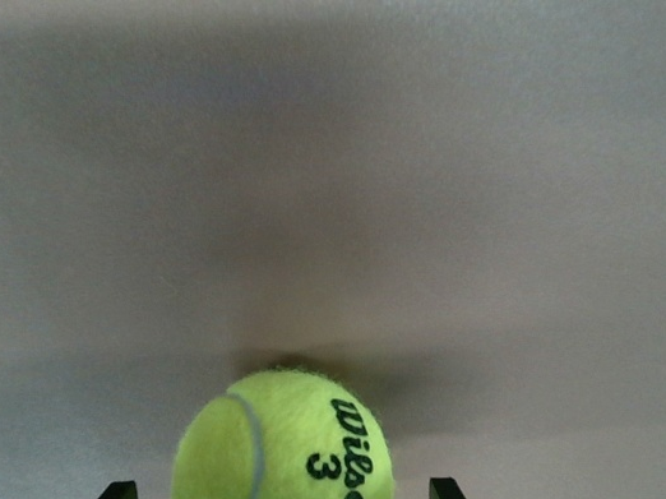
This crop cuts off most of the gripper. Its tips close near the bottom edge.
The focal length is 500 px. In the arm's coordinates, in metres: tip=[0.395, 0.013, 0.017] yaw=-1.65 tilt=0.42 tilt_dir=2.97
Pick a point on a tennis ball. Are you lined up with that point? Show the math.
Tennis ball: at (283, 475)
Going straight down, the gripper lands at: (289, 435)
Error right in the picture ≈ 0.003 m
Error up in the picture ≈ 0.035 m, after correcting for the viewing angle (in raw pixels, the point is below the landing spot)
Picture right, in the arm's axes = (cos(yaw), sin(yaw)) = (cos(-1.65), sin(-1.65)) = (-0.079, -0.997)
Picture up, in the arm's axes = (-sin(yaw), cos(yaw)) = (0.997, -0.079)
Move = error right × picture right + error up × picture up = 0.003 × (-0.079, -0.997) + 0.035 × (0.997, -0.079) = (0.035, -0.006) m
Goal = tip + move = (0.395, 0.013) + (0.035, -0.006) = (0.430, 0.007) m
Length of the move = √(0.035² + (-0.006)²) = 0.036 m
Lined up (within 0.02 m)? 0.036 ≥ 0.02, so no
